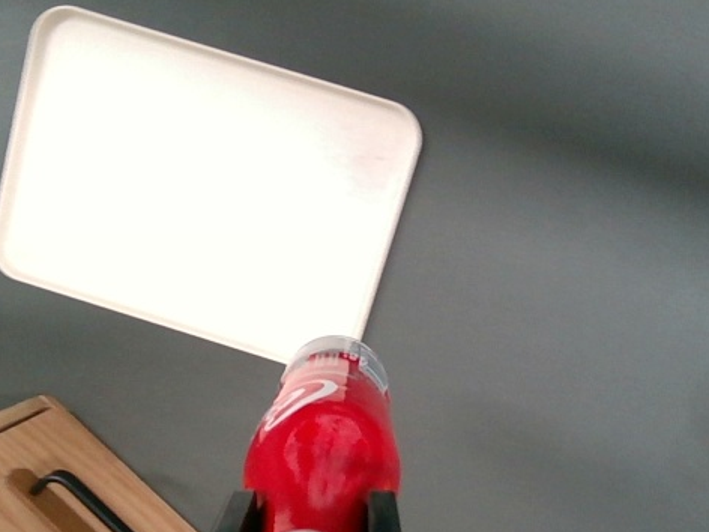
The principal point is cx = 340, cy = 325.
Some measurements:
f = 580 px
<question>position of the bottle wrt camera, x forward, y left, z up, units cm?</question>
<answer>(16.0, 0.5, -3.6)</answer>
